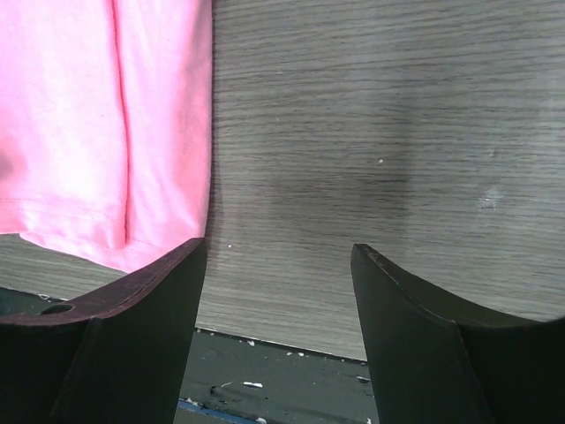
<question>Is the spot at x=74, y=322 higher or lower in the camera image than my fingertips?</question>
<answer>Lower</answer>
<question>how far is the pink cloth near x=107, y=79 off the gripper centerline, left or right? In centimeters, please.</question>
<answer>Left 9.4 cm</answer>
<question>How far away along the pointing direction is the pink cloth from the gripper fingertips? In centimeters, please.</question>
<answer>9.4 cm</answer>
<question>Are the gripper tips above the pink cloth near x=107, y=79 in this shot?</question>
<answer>No</answer>
